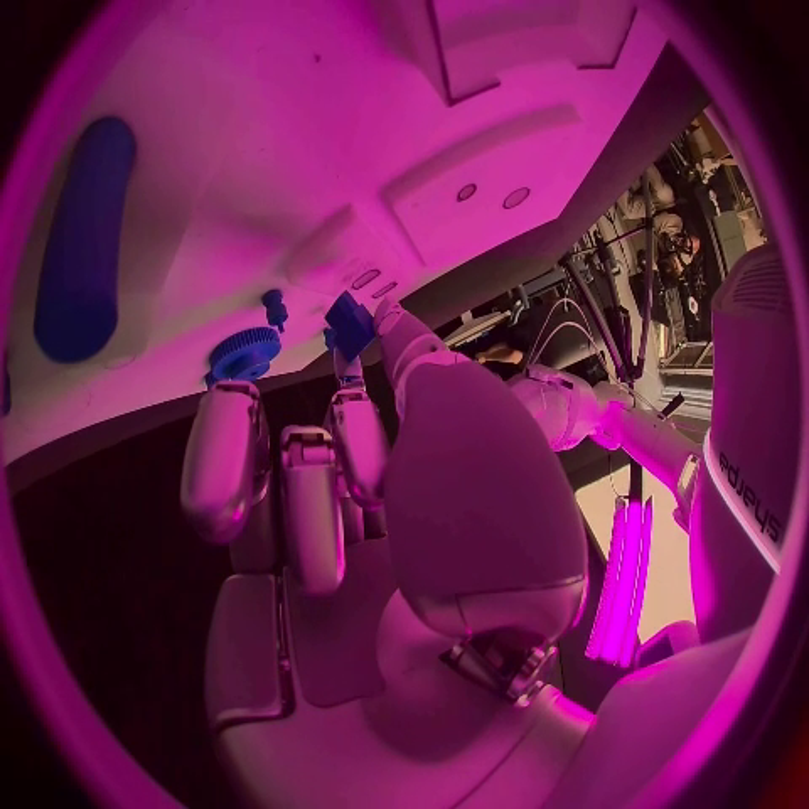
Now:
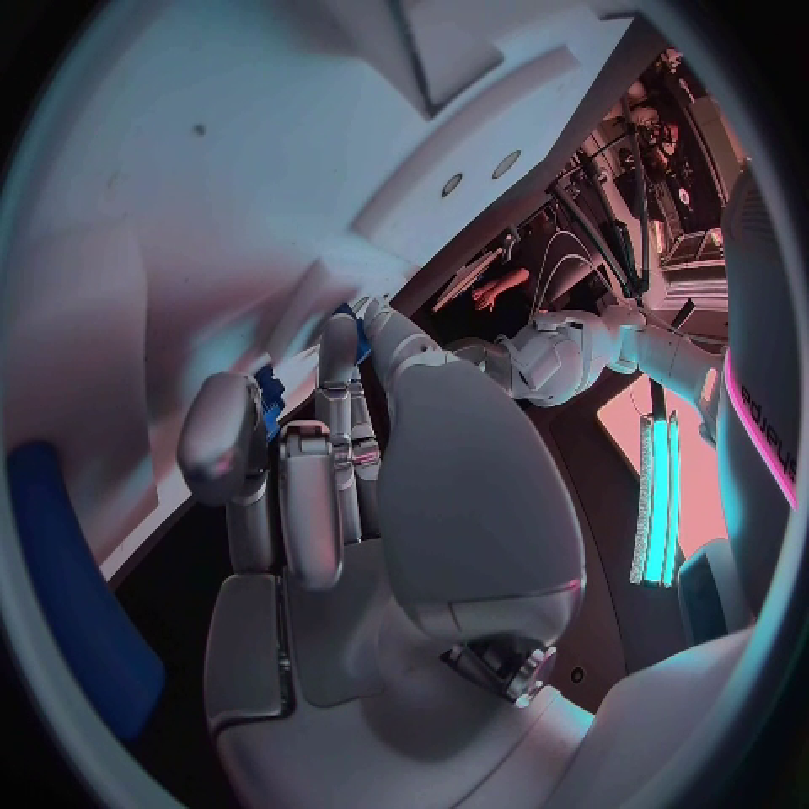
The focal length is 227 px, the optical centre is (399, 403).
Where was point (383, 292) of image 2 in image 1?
[396, 280]
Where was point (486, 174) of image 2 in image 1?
[497, 199]
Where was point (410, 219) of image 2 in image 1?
[428, 208]
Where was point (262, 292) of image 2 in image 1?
[302, 205]
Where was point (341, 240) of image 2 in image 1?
[371, 200]
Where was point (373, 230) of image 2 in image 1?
[397, 199]
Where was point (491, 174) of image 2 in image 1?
[502, 201]
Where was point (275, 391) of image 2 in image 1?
[280, 314]
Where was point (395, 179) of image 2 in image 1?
[422, 168]
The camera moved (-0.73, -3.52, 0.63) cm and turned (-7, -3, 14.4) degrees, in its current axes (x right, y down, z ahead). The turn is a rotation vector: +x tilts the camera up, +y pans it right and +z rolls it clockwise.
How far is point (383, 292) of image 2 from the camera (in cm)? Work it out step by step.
In image 1: (396, 280)
Lens distortion: too large to triangulate
Estimated depth ≈ 15.9 cm
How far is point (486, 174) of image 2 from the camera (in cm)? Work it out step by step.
In image 1: (497, 199)
Lens distortion: too large to triangulate
Estimated depth ≈ 9.5 cm
